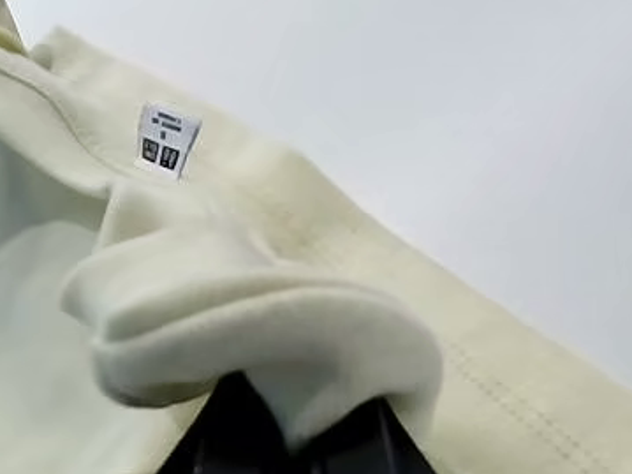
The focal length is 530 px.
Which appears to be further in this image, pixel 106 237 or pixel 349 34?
pixel 349 34

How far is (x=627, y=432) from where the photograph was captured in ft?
0.334

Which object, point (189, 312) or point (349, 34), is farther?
point (349, 34)

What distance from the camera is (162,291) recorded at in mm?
68

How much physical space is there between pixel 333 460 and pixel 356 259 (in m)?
0.085

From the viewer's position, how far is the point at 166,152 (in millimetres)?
183

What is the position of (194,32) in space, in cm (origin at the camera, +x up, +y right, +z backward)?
(8.8, -5.3, -25.2)

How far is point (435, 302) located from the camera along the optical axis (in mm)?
136

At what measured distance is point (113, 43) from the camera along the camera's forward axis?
0.263m

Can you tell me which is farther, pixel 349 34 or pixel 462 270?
pixel 349 34

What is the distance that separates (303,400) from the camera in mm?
66

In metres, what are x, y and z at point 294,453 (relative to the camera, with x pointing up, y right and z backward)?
(-0.027, -0.003, -0.064)

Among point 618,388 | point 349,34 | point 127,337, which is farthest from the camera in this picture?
point 349,34

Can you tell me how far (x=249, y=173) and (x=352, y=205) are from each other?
0.032 meters

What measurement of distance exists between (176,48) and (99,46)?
0.044 m

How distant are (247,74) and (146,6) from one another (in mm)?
92

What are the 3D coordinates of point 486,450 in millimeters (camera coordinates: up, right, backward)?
(-43, 35, -104)

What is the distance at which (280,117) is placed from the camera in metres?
0.200

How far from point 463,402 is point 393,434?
5.4 cm

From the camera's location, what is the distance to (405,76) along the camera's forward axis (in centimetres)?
19.9

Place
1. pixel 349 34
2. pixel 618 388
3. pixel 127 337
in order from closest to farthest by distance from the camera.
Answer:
1. pixel 127 337
2. pixel 618 388
3. pixel 349 34

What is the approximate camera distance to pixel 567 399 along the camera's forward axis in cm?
10.8
